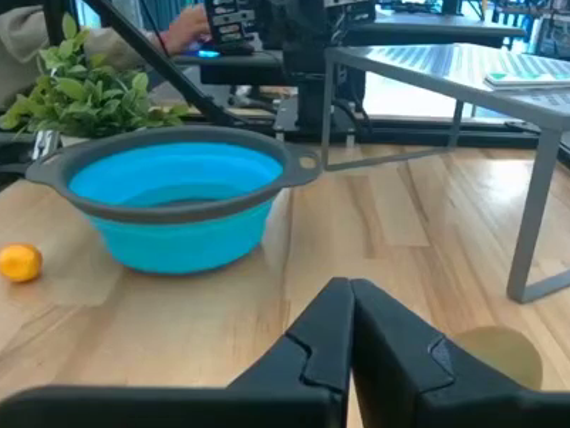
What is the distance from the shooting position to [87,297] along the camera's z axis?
14.47 inches

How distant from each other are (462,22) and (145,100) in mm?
1052

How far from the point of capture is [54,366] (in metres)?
0.304

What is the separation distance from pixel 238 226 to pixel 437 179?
322 millimetres

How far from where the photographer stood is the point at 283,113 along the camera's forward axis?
75.0 cm

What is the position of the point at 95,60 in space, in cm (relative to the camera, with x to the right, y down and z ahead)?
(-19.7, -16.1, 49.5)

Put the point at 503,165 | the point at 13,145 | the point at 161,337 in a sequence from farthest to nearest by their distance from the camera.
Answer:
1. the point at 13,145
2. the point at 503,165
3. the point at 161,337

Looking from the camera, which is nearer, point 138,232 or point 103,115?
point 138,232

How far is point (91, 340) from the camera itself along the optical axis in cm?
32.5

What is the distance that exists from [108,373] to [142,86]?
0.319 m

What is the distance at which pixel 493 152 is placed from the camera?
0.677 meters

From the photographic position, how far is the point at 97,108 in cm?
45.8

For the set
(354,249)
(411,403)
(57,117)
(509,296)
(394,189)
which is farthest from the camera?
(394,189)

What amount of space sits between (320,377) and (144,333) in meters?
0.296

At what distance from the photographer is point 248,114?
0.797m

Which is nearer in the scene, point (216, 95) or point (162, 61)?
point (162, 61)

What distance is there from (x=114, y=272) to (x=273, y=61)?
2.473ft

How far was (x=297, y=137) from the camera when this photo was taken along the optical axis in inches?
27.52

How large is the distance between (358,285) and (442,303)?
0.941ft

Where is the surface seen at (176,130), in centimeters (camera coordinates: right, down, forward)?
(-11.1, -8.7, 48.5)

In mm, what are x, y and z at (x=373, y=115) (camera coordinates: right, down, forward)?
(148, -164, 768)

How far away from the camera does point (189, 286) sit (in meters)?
0.380

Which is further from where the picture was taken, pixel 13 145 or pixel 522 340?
pixel 13 145
